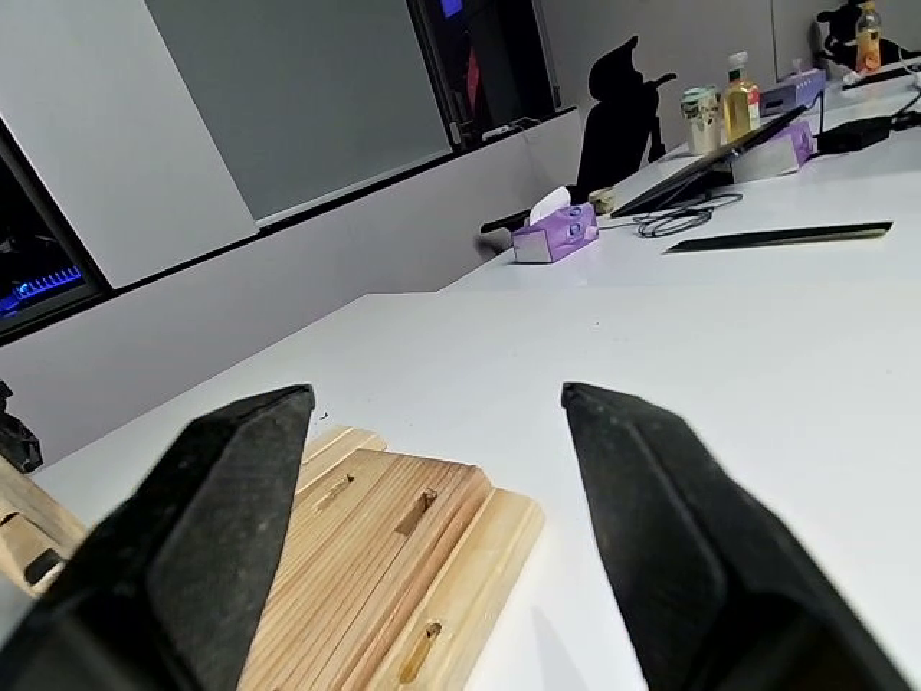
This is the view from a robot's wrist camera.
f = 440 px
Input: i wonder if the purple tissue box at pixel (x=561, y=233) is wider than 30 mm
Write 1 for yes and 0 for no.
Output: 1
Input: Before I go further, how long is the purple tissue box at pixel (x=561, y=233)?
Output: 146 mm.
